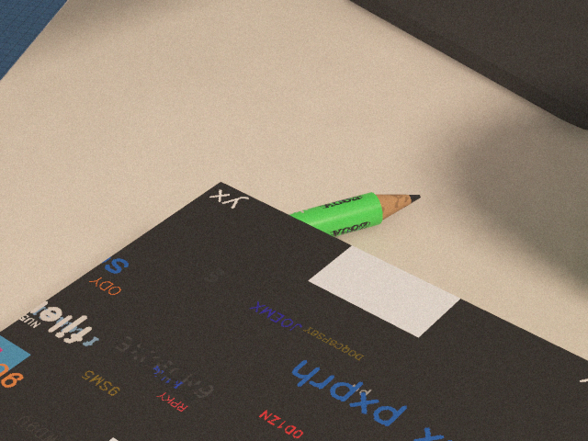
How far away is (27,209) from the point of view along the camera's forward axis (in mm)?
401

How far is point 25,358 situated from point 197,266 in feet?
0.162

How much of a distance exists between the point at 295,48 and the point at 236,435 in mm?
226

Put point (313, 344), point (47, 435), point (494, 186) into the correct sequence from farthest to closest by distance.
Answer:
point (494, 186) > point (313, 344) > point (47, 435)

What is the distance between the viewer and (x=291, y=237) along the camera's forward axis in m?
0.336

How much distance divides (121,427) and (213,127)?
0.566ft

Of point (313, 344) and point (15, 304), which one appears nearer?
point (313, 344)

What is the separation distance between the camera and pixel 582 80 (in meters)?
0.447

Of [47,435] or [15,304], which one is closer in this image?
[47,435]

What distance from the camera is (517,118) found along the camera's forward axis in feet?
1.463

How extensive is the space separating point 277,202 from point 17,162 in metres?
0.084

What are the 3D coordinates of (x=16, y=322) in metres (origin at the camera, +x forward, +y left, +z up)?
(0.308, 0.064, -0.024)

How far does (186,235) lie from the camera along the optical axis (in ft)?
1.101

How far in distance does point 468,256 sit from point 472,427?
0.108 m

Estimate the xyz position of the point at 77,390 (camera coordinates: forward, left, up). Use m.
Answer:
(0.291, 0.047, -0.037)

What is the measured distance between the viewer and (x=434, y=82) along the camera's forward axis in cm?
46.3

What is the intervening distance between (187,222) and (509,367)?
0.091 metres

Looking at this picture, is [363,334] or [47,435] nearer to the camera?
[47,435]

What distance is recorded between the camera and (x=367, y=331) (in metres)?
0.308

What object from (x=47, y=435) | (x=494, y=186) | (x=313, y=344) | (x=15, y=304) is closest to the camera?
(x=47, y=435)

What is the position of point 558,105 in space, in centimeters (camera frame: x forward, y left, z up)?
(44.1, -8.7, 3.8)

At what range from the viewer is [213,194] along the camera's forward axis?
1.148ft

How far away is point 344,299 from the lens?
317 millimetres
